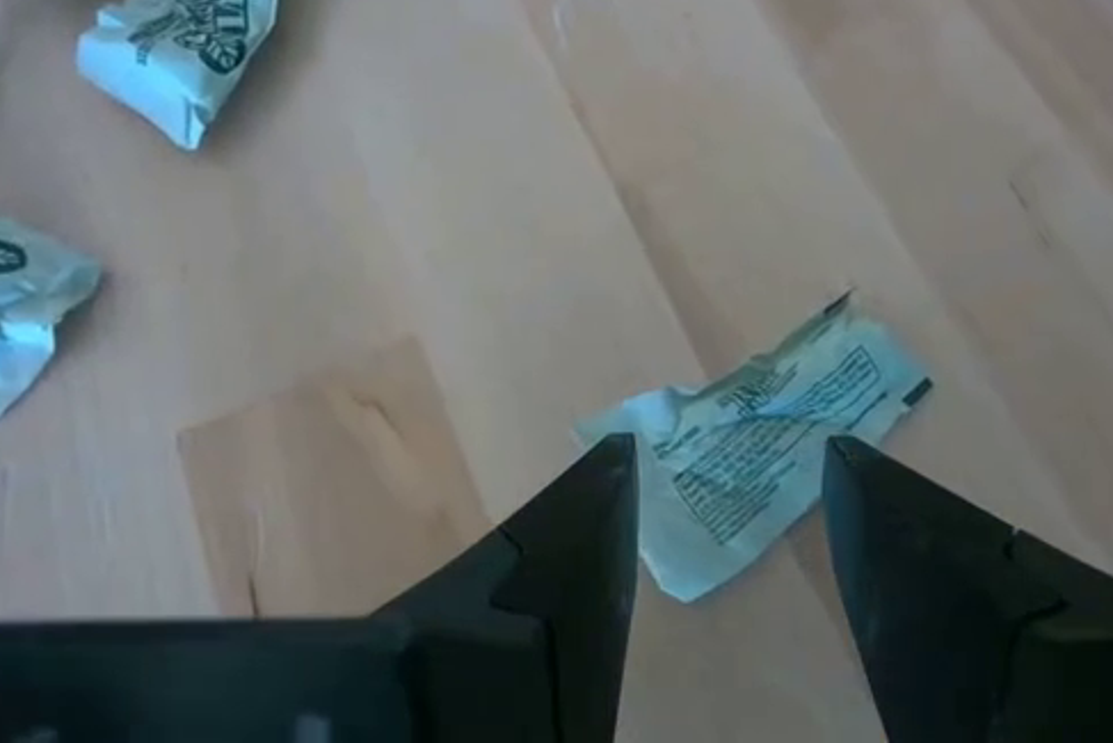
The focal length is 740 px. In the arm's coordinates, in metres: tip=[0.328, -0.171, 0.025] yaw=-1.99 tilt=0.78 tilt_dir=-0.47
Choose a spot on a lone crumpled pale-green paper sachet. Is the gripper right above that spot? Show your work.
Lone crumpled pale-green paper sachet: at (757, 435)
Where the gripper would land: (724, 489)
Error right in the picture ≈ 0.006 m
Error up in the picture ≈ 0.009 m
Picture right, in the arm's axes = (cos(yaw), sin(yaw)) = (cos(-1.99), sin(-1.99)) = (-0.407, -0.913)
Picture up, in the arm's axes = (-sin(yaw), cos(yaw)) = (0.913, -0.407)
Move = error right · picture right + error up · picture up = 0.006 · (-0.407, -0.913) + 0.009 · (0.913, -0.407) = (0.006, -0.009) m
New position = tip + move = (0.328, -0.171) + (0.006, -0.009) = (0.334, -0.180) m
Length of the move = √(0.006² + (-0.009)²) = 0.011 m
Lined up (within 0.02 m)? 0.011 < 0.02, so yes
